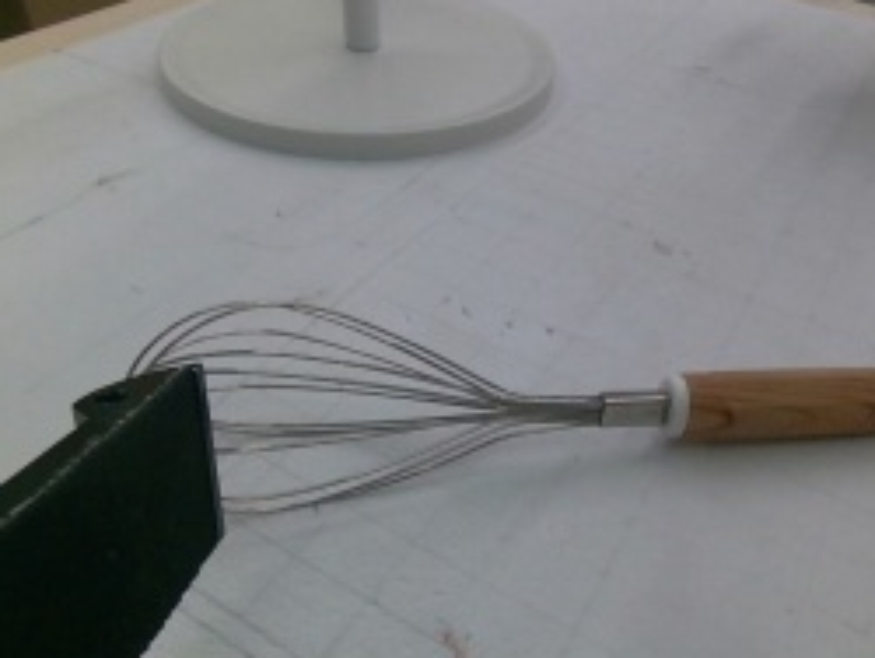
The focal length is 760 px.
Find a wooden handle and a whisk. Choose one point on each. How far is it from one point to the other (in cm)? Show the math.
Wooden handle: at (799, 400), depth ≈ 22.5 cm
Whisk: at (337, 383), depth ≈ 23.7 cm
Gap in the image plane ≈ 14.0 cm
Depth gap = 23.7 − 22.5 = 1.2 cm
Total distance = √(gap in the image plane² + depth gap²) = √(14.0² + 1.2²) = 14.1 cm
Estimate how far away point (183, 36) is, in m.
0.410
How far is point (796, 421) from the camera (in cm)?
22.5
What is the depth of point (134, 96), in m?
0.377
